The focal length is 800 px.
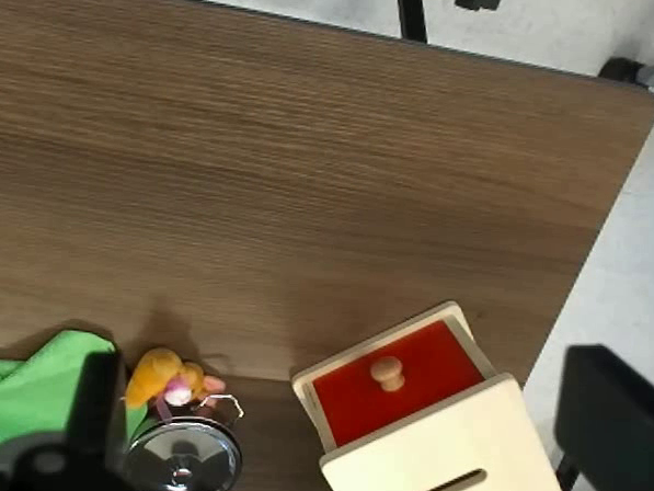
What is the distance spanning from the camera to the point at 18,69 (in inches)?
20.20

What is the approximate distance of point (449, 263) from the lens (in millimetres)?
646

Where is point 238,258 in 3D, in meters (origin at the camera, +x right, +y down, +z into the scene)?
(-0.068, 0.010, 0.606)

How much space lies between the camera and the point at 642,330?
1629mm

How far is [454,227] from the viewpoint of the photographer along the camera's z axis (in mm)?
632

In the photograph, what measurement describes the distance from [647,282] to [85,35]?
1.31 m

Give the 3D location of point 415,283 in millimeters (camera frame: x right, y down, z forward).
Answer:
(68, 30, 648)

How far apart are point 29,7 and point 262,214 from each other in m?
0.21

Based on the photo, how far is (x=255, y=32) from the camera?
537 millimetres

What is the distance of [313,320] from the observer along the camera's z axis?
64.5 cm

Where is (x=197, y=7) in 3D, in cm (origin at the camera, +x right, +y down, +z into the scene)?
(-8.4, -15.4, 52.2)

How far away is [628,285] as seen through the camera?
1.57m

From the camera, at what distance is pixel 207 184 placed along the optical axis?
578 millimetres

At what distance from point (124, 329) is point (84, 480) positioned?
525mm

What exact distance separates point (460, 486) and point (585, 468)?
0.48 metres

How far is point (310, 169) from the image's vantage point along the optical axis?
1.928 ft

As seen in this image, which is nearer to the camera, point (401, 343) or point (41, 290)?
point (41, 290)

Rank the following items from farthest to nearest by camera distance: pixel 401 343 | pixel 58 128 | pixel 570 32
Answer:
pixel 570 32
pixel 401 343
pixel 58 128

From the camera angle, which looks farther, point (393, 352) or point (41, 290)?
point (393, 352)

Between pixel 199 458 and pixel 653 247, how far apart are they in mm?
1129

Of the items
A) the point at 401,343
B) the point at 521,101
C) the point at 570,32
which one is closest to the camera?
the point at 521,101

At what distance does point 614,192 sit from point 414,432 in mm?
236

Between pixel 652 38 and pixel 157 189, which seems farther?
pixel 652 38
